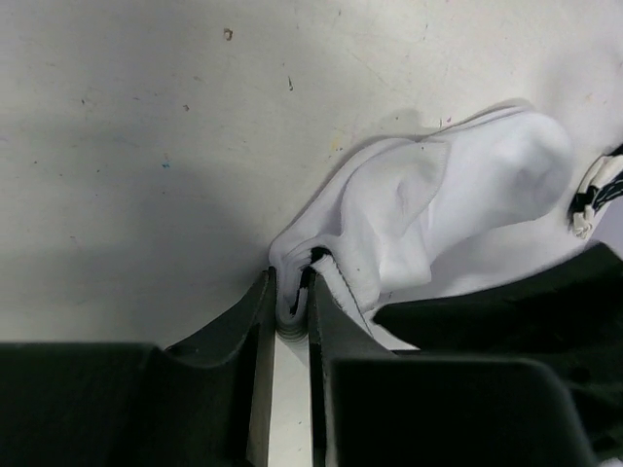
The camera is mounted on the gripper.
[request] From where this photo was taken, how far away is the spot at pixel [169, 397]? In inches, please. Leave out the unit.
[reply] 1.7
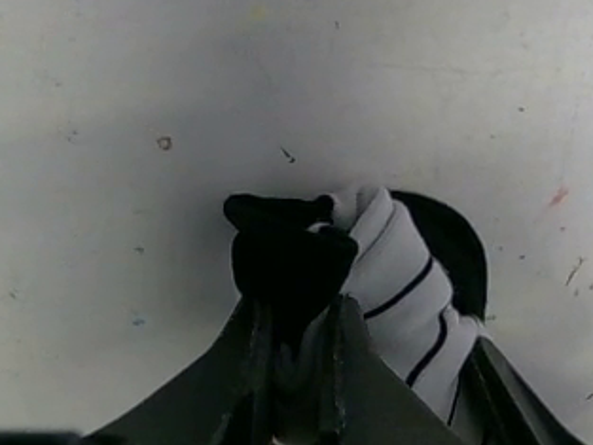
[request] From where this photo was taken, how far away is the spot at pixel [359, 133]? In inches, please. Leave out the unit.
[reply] 6.2
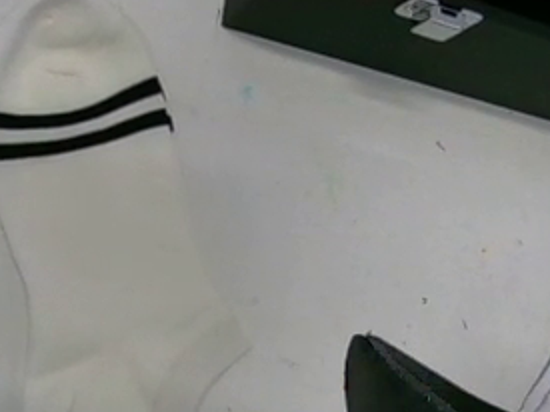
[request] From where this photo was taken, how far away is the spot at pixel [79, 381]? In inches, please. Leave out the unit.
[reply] 11.9
